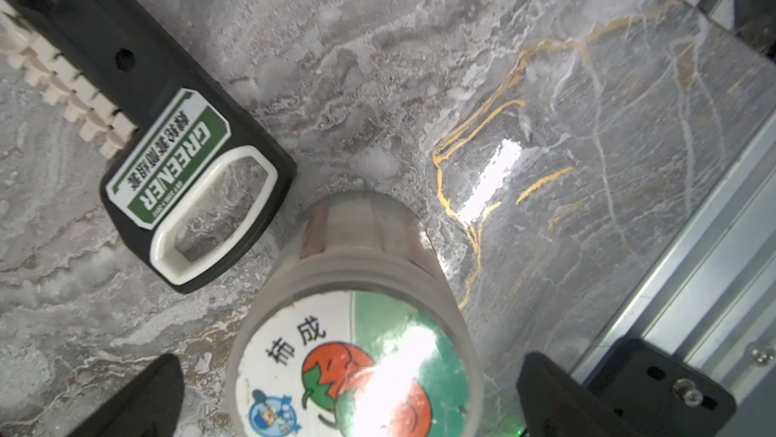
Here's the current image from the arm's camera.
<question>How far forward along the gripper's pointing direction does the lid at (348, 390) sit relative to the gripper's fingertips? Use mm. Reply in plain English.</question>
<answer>In the pointing direction, the distance still to close between the jaws and the lid at (348, 390) is 10 mm.</answer>
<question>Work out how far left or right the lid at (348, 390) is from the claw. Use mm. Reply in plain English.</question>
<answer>The lateral move that lines the hand up with the lid at (348, 390) is 3 mm left.</answer>
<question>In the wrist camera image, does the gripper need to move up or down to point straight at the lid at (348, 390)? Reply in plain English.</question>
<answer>In the camera picture, the jaws need to travel toward the lid at (348, 390) by going down.</answer>
